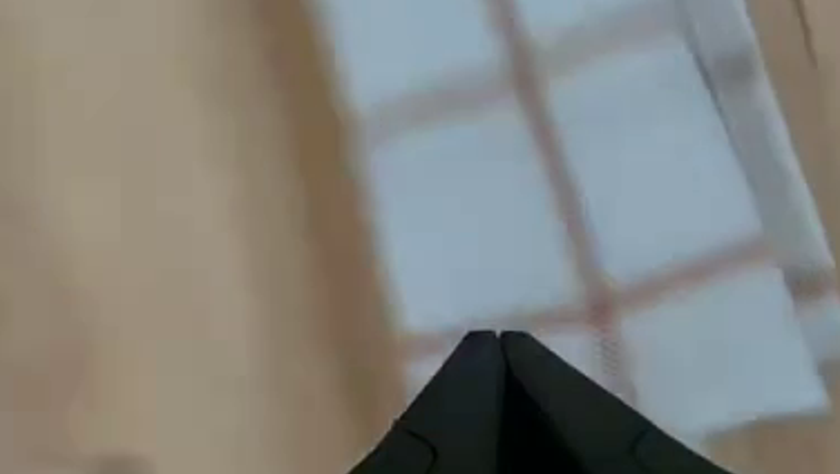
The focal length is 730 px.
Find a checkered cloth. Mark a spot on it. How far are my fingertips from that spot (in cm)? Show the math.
Where the fingertips would meet: at (512, 368), depth: about 10.9 cm
Checkered cloth: at (599, 220), depth: about 20.1 cm
Ahead = object depth - fingertip depth = 20.1 - 10.9 = 9.2 cm
Right of the fingertips: about 3.3 cm
Down from the fingertips: about -2.5 cm
Total distance = sqrt(ahead^2 + right^2 + down^2) = sqrt(9.2^2 + 3.3^2 + (-2.5)^2) = 10.1 cm
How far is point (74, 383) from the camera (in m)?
0.24
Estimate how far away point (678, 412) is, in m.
0.19
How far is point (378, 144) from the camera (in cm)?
21.9
